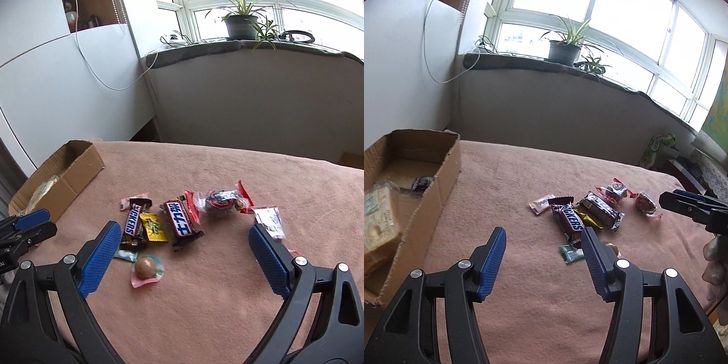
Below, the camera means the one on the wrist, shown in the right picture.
1. Which sits closer to the camera, pixel (407, 243) or the dark candy seen at (421, 183), in this frame?
Pixel (407, 243).
2. Between the cardboard box seen at (446, 179) and pixel (490, 266), which is nearer the lens?
Pixel (490, 266).
3. Distance of pixel (430, 201) from the lens? Roughly is fine.
About 153 mm.
4. Would pixel (592, 177) be farther from the viewpoint than pixel (418, 191)?
Yes.
5. Length of the straight line joining pixel (592, 177) and the dark candy seen at (421, 183)? Roughly is fine.
About 310 mm.
6. What's the depth of pixel (552, 108) in this frame? Roughly is fine.
About 724 mm.
7. From this vantage point, how far off is pixel (582, 191)? Roughly is fine.
About 305 mm.
